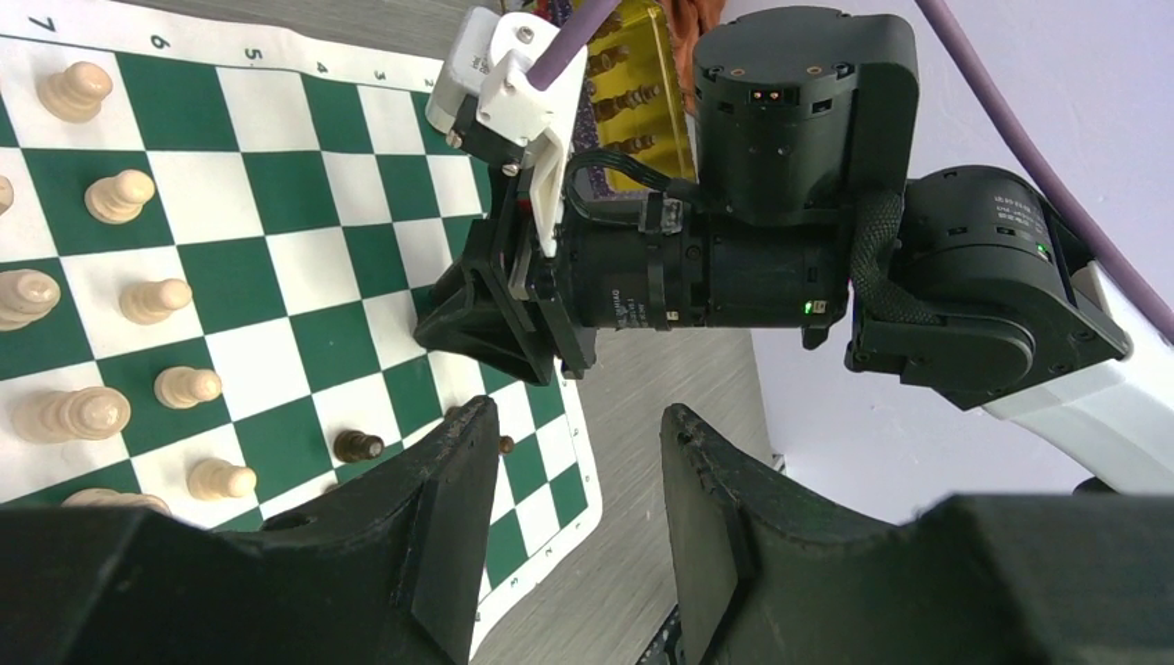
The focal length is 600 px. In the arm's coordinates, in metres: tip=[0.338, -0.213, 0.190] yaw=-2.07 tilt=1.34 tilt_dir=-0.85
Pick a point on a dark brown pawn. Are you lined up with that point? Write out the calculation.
Dark brown pawn: at (356, 446)
Spot straight below the gripper: (232, 445)
Offset right in the picture: about 0.052 m
Offset up in the picture: about 0.003 m
Picture right, in the arm's axes = (cos(yaw), sin(yaw)) = (cos(-2.07), sin(-2.07)) = (-0.479, -0.878)
Picture up, in the arm's axes = (-sin(yaw), cos(yaw)) = (0.878, -0.479)
Move = offset right * picture right + offset up * picture up = 0.052 * (-0.479, -0.878) + 0.003 * (0.878, -0.479) = (-0.022, -0.047) m
New position = tip + move = (0.338, -0.213) + (-0.022, -0.047) = (0.316, -0.260) m
Length of the move = sqrt((-0.022)^2 + (-0.047)^2) = 0.052 m
Lined up (within 0.02 m)? 0.052 >= 0.02, so no
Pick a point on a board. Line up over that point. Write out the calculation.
Board: at (316, 204)
Spot straight below the gripper: (232, 445)
Offset right in the picture: about 0.018 m
Offset up in the picture: about 0.117 m
Picture right, in the arm's axes = (cos(yaw), sin(yaw)) = (cos(-2.07), sin(-2.07)) = (-0.479, -0.878)
Picture up, in the arm's axes = (-sin(yaw), cos(yaw)) = (0.878, -0.479)
Move = offset right * picture right + offset up * picture up = 0.018 * (-0.479, -0.878) + 0.117 * (0.878, -0.479) = (0.094, -0.072) m
New position = tip + move = (0.338, -0.213) + (0.094, -0.072) = (0.432, -0.285) m
Length of the move = sqrt(0.094^2 + (-0.072)^2) = 0.118 m
Lined up before moving (within 0.02 m)? 0.118 >= 0.02, so no
